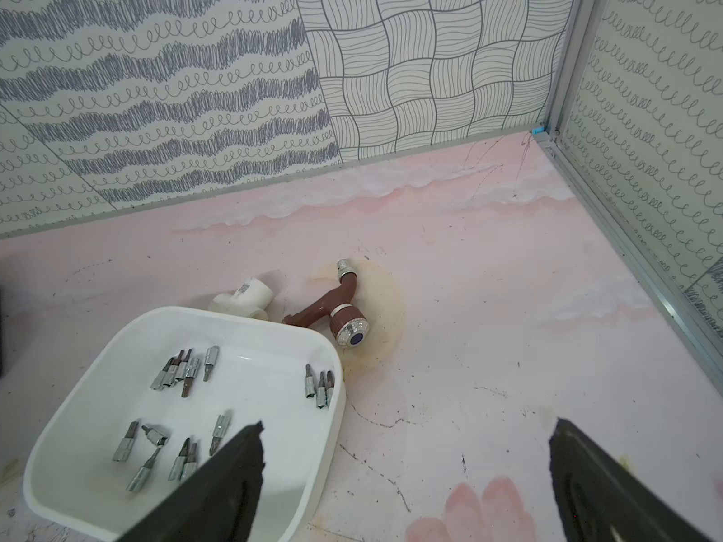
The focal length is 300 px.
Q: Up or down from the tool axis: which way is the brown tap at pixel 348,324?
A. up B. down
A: B. down
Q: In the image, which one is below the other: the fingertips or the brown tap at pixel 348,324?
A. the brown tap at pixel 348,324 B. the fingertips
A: B. the fingertips
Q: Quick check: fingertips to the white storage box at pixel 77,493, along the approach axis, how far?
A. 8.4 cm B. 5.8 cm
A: A. 8.4 cm
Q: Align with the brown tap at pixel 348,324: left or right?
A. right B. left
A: B. left
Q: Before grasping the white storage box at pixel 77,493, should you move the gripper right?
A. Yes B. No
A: B. No
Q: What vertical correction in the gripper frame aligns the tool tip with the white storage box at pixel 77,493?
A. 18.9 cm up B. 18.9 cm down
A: B. 18.9 cm down
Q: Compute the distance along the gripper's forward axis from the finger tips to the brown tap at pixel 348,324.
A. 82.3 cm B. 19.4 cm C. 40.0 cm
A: B. 19.4 cm
